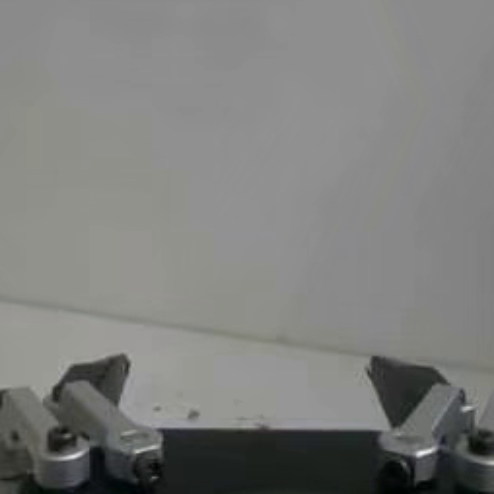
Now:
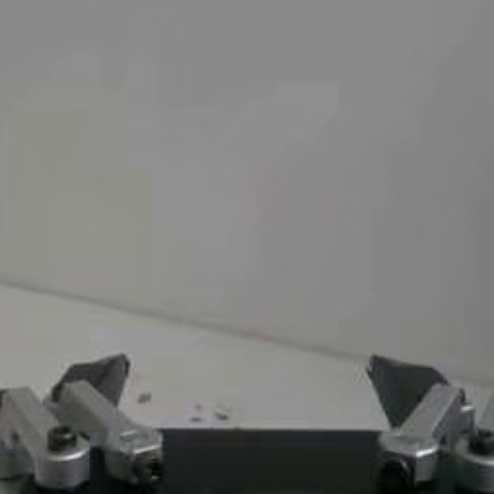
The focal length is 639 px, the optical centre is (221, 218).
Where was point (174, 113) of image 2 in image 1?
[196, 145]
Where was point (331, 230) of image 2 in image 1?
[347, 244]
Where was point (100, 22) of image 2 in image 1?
[122, 64]
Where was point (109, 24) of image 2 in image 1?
[131, 66]
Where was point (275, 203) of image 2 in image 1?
[294, 222]
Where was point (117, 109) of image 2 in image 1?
[143, 144]
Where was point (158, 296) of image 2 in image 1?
[190, 311]
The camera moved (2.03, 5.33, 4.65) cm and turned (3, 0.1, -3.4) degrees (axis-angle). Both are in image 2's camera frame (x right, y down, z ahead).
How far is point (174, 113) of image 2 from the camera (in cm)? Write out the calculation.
In image 1: (196, 145)
Lens distortion: small
With the camera's turn undone = (196, 145) rotated by (-3, -0.1, 3.4) degrees = (198, 177)
Shift in y = 177 - 113 = 64 px
Pixels from centre = 177 - 218 = -41 px
Depth = (focal length · move down - pixels from centre · move ahead) / shift = (639 · 5.33 - (-41) · 4.65) / 64 = (3405.87 - (-190.65)) / 64 = 3596.52 / 64 = 56.2 cm
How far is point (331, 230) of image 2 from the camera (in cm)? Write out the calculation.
In image 1: (347, 244)
Lens distortion: small
With the camera's turn undone = (347, 244) rotated by (-3, -0.1, 3.4) degrees = (344, 285)
Shift in y = 285 - 230 = 55 px
Pixels from centre = 285 - 218 = 67 px
Depth = (focal length · move down - pixels from centre · move ahead) / shift = (639 · 5.33 - 67 · 4.65) / 55 = (3405.87 - 311.55) / 55 = 3094.32 / 55 = 56.3 cm
